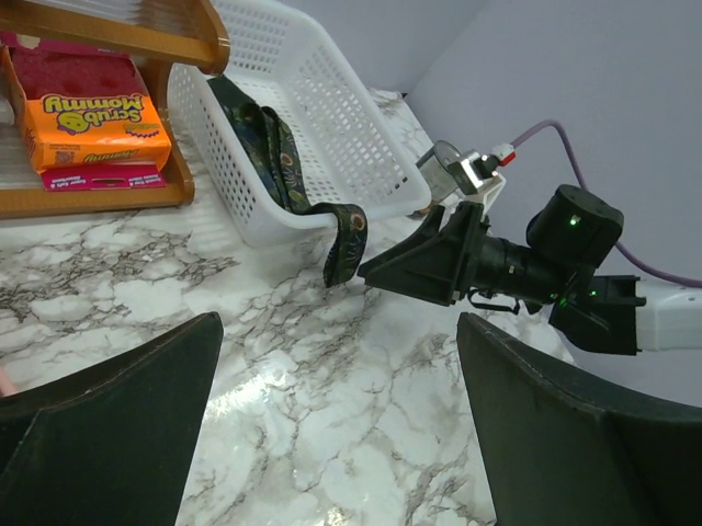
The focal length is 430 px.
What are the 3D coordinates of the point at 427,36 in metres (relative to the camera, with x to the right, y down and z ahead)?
(0.140, -0.443, 0.816)

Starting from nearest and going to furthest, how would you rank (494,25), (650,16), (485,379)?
(485,379)
(650,16)
(494,25)

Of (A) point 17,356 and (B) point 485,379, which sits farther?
(A) point 17,356

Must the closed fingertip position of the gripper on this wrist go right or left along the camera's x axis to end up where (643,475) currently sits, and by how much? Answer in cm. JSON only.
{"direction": "right", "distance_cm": 4.3}

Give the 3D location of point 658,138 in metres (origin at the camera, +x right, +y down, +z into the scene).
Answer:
(0.487, -0.207, 0.679)

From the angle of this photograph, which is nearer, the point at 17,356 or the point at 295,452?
the point at 17,356

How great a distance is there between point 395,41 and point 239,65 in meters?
0.320

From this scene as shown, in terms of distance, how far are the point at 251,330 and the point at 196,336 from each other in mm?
306

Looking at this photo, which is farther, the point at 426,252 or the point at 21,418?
the point at 426,252

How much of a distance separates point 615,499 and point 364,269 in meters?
0.391

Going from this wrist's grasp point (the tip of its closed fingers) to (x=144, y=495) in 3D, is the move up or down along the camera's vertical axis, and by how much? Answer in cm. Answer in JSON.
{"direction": "down", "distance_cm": 3.2}

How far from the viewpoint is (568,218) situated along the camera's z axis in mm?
384

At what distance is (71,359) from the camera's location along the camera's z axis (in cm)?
32.3

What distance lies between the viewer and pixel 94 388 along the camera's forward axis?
0.082 m

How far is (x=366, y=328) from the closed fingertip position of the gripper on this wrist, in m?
0.374

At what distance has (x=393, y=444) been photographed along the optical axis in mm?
454

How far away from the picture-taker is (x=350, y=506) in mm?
392

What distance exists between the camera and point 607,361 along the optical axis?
2.605 ft

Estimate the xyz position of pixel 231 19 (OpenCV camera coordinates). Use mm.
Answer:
(-159, -325, 555)

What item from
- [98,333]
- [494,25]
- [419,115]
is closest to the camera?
[98,333]

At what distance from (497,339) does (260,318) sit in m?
0.352

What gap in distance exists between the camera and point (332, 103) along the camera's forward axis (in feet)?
2.030

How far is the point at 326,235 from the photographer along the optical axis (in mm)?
560

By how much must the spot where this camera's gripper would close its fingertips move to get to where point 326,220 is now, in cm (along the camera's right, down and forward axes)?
(-2.0, -6.4, 25.8)

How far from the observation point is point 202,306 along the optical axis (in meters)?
0.409

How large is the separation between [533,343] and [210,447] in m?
0.563

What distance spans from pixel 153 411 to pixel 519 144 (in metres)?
0.855
